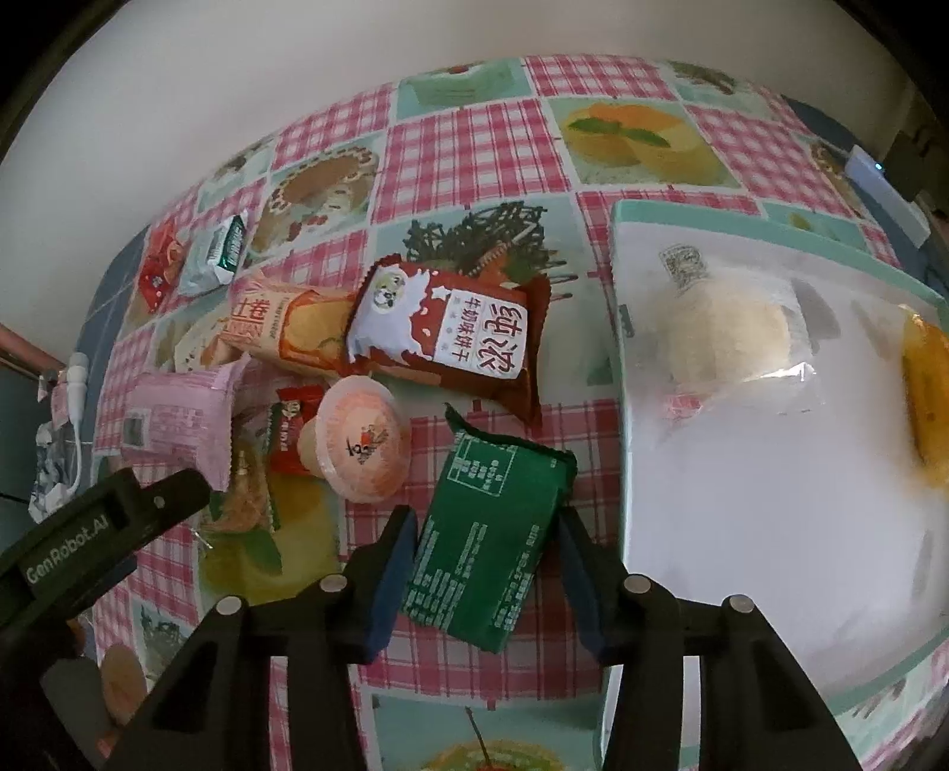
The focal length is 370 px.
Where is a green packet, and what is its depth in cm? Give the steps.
Location: (499, 491)
Edges: (427, 513), (539, 555)
Size in the image = sqrt((539 - 427)^2 + (555 - 513)^2) = 120 px
Physical size ≈ 3.7 cm
Distance = focal length * physical size / size in the image = 370 * 3.7 / 120 = 11.4 cm
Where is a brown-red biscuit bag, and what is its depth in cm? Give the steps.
Location: (449, 330)
Edges: (348, 322), (537, 350)
Size in the image = sqrt((537 - 348)^2 + (350 - 322)^2) = 191 px
Physical size ≈ 7.0 cm
Distance = focal length * physical size / size in the image = 370 * 7.0 / 191 = 13.6 cm
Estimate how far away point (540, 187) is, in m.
0.18
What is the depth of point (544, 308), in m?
0.13
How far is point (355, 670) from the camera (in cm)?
12.8
